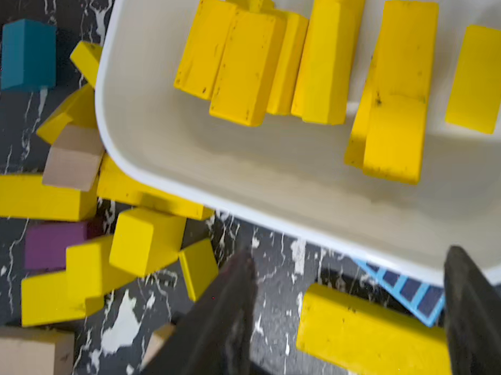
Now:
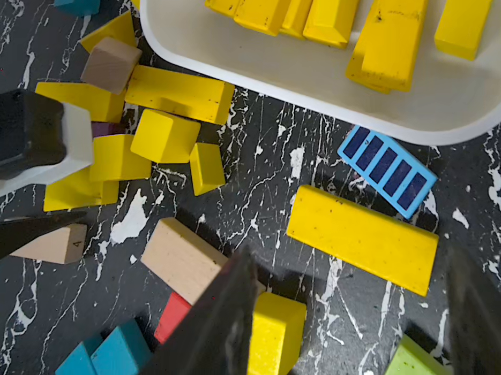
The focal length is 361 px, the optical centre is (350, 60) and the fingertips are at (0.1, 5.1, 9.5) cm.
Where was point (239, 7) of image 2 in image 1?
[214, 94]
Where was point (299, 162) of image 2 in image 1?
[302, 256]
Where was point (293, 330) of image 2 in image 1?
out of view
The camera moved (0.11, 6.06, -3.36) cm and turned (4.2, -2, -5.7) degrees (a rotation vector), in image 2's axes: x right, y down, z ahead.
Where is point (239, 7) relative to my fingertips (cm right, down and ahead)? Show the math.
Match in image 1: (214, 94)
Lens distortion: small
Without the rotation = (214, 94) rotated by (-4.2, 2, 5.7) degrees = (223, 107)
Parallax in y = 107 − 7 = 100 px
Pixels from centre = 107 − 60 = 47 px
Depth = (focal length × move down − pixels from centre × move ahead) / parallax = (361 × 6.06 − 47 × (-3.36)) / 100 = (2187.66 − (-157.92)) / 100 = 2345.58 / 100 = 23.5 cm
Right of the camera ≈ -7.2 cm
Down from the camera ≈ -3.2 cm
Offset = (right, down, depth) − fingertips = (-7.2, -3.2, 23.5) − (0.1, 5.1, 9.5) = (-7.3, -8.3, 14.0) cm
Between the fingers? no
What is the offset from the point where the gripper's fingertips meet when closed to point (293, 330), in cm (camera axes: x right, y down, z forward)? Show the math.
Match in image 1: out of view, so can't triangulate
Depth ≈ 21.3 cm
Right of the camera ≈ -3.3 cm
Down from the camera ≈ 14.9 cm
Offset = (right, down, depth) − fingertips = (-3.3, 14.9, 21.3) − (0.1, 5.1, 9.5) = (-3.4, 9.8, 11.8) cm
Between the fingers? no
